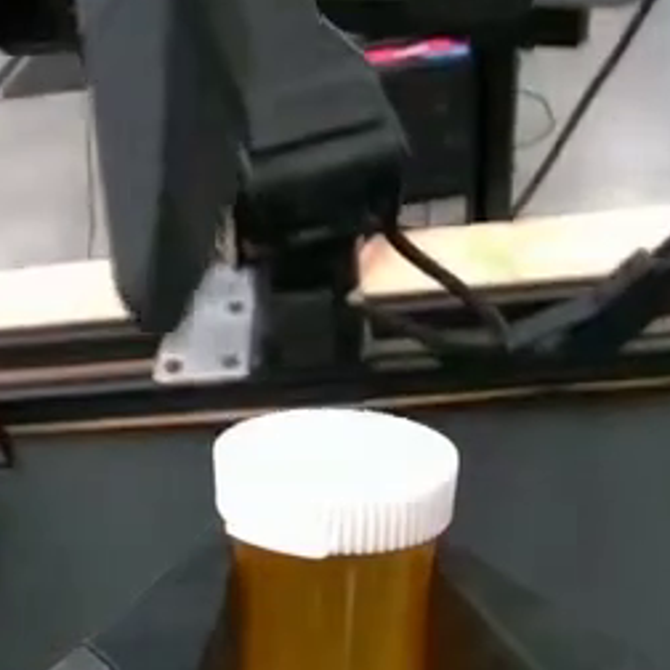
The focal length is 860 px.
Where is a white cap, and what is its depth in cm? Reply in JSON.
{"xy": [333, 477], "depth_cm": 8.7}
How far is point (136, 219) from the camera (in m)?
0.094
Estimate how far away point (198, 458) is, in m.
0.431
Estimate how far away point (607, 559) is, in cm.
34.9
